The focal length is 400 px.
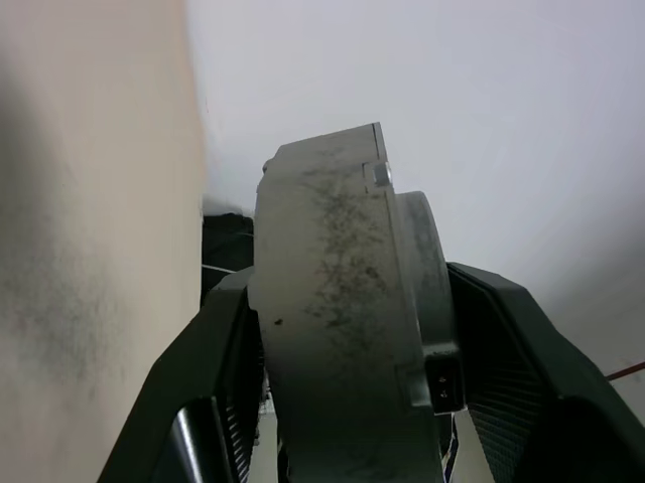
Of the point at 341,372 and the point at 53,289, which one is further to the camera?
the point at 53,289

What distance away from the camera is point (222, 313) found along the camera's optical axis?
72 millimetres

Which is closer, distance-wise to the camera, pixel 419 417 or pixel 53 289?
pixel 419 417

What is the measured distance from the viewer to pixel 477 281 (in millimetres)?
78

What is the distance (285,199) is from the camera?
84mm

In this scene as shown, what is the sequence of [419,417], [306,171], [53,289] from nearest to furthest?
[419,417] < [306,171] < [53,289]

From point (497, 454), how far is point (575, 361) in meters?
0.024

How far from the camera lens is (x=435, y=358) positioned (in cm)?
7.1

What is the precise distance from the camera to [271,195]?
86mm

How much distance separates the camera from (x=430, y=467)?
0.229 ft

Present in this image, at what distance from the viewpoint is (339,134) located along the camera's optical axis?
0.106 meters

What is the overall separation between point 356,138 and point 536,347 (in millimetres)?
64

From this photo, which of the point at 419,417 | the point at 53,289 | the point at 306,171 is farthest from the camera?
the point at 53,289

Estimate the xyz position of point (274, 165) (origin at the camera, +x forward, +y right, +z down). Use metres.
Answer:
(0.098, -0.011, -0.019)

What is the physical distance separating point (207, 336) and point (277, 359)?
0.013m

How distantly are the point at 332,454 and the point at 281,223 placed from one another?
44 mm

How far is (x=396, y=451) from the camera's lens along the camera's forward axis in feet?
0.226

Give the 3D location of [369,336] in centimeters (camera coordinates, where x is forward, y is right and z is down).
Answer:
(6.7, 0.8, 1.6)

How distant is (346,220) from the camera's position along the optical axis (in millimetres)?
77

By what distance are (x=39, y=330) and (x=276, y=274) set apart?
12.1 cm

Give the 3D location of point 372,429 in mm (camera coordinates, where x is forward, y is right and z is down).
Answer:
(69, 9, 33)
